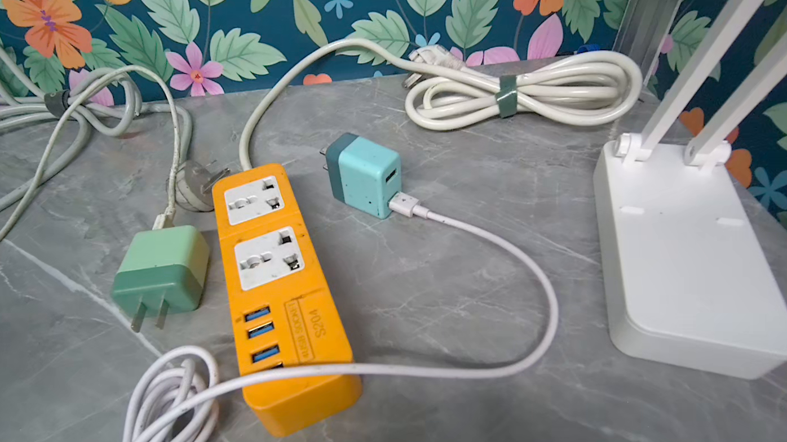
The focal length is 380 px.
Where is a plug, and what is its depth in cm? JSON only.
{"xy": [159, 280], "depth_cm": 21.4}
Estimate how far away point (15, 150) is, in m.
0.37
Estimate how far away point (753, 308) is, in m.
0.17
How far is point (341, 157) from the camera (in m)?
0.25
